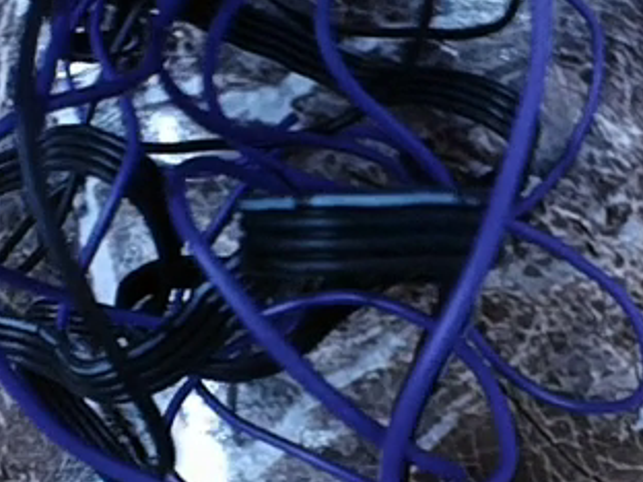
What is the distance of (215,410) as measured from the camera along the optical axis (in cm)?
12.0

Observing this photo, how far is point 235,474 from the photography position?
0.391 ft

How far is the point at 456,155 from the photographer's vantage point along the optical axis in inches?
4.60

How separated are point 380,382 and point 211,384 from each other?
0.03 metres

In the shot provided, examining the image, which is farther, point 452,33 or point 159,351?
point 452,33

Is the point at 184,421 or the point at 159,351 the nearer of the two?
the point at 159,351

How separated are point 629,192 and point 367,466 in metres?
0.06

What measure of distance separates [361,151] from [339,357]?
3.5cm

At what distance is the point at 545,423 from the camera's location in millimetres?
110

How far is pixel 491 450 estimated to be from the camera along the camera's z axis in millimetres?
111

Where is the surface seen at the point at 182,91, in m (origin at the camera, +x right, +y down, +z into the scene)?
(-0.025, -0.027, 0.123)

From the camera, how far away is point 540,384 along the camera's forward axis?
11.0 centimetres

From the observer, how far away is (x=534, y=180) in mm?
114

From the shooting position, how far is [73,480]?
0.13 meters

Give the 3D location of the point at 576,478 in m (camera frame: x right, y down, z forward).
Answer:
(0.042, 0.040, 0.108)

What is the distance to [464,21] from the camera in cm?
11.9

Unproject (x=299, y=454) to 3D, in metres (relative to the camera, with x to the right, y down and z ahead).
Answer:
(-0.004, 0.036, 0.116)

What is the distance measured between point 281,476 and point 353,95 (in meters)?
0.07

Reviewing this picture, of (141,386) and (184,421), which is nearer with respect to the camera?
(141,386)

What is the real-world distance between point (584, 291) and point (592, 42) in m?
0.04

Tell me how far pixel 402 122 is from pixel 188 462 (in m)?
0.07
